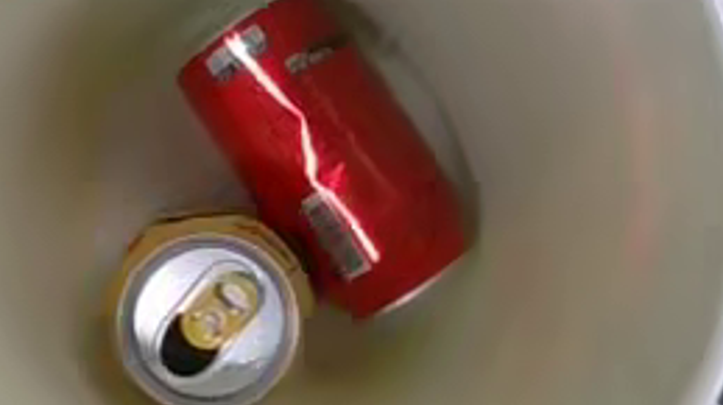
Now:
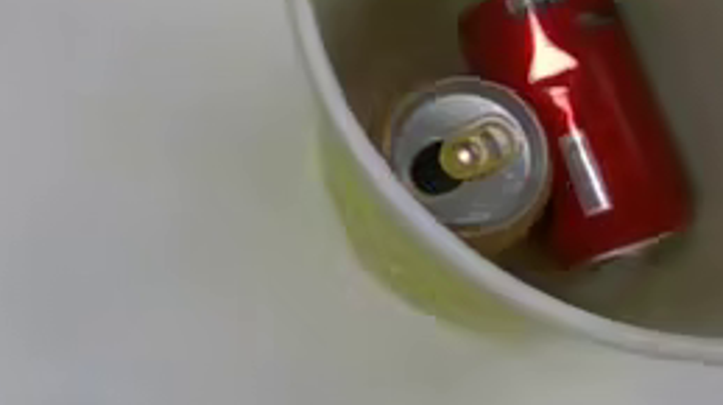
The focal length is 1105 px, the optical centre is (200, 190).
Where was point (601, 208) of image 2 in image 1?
[368, 264]
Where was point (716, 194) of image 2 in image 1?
[493, 203]
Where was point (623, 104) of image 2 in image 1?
[366, 141]
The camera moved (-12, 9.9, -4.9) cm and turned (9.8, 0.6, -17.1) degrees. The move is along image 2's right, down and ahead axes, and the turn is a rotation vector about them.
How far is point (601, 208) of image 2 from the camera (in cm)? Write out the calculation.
Same point in image 1: (368, 264)
Lens distortion: small
With the camera's turn undone = (368, 264) rotated by (-9.8, -0.6, 17.1) degrees = (303, 501)
Shift in x = 303 - 601 = -298 px
Pixels from centre = 303 - 200 = 103 px
Depth = (focal length * move right - pixels from centre * move ahead) / shift = (1105 * (-12) - 103 * (-4.9)) / (-298) = (-13260 - (-504.7)) / (-298) = -12755.3 / (-298) = 42.8 cm
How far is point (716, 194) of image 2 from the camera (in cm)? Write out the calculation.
Same point in image 1: (493, 203)
Lens distortion: small
With the camera's turn undone = (493, 203) rotated by (-9.8, -0.6, 17.1) degrees = (442, 478)
Shift in y = 478 - 194 = 284 px
Pixels from centre = 478 - 190 = 288 px
Depth = (focal length * move down - pixels from centre * move ahead) / shift = (1105 * 9.9 - 288 * (-4.9)) / 284 = (10939.5 - (-1411.2)) / 284 = 12350.7 / 284 = 43.5 cm
